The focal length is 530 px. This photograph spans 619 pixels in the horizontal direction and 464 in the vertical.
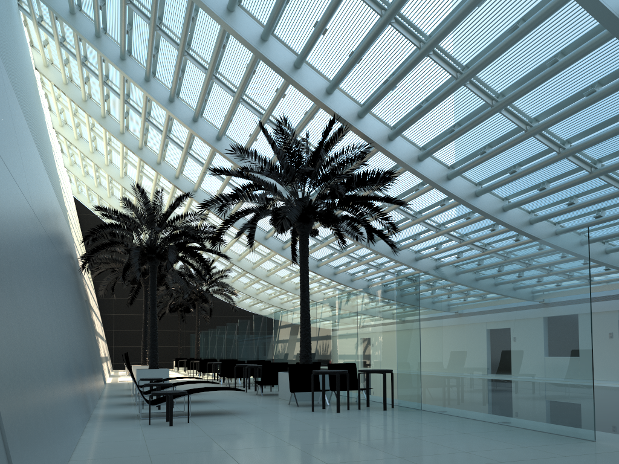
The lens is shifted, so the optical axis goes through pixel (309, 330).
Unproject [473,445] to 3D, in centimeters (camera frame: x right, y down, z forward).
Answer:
(193, 136, 622)

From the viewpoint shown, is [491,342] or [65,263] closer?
[491,342]

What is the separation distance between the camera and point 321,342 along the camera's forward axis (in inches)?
597

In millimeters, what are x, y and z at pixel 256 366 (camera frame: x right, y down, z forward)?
(-1505, 1036, 14991)

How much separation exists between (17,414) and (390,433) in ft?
15.9

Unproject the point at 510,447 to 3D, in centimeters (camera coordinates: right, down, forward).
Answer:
(232, 135, 608)

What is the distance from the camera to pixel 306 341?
12880mm

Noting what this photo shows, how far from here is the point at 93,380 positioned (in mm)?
12907

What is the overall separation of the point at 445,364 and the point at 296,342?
8424 millimetres

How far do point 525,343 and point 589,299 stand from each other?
1.23m

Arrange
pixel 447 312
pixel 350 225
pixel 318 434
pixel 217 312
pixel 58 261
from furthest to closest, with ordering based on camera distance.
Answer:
pixel 217 312, pixel 350 225, pixel 58 261, pixel 447 312, pixel 318 434

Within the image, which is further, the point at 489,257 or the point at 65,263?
the point at 65,263

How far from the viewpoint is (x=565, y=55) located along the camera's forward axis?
9.47 metres

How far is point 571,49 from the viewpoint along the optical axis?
9.30 meters

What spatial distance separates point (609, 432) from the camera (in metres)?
7.40

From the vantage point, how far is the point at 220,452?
5.89 m

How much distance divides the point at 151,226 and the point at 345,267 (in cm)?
1033

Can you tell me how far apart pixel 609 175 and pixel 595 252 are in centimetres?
425

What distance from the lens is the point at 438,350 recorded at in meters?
9.58

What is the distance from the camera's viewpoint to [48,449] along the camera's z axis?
4.43 meters

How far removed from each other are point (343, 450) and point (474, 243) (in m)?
14.1

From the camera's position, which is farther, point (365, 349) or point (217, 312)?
point (217, 312)

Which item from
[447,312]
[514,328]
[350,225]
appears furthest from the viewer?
[350,225]
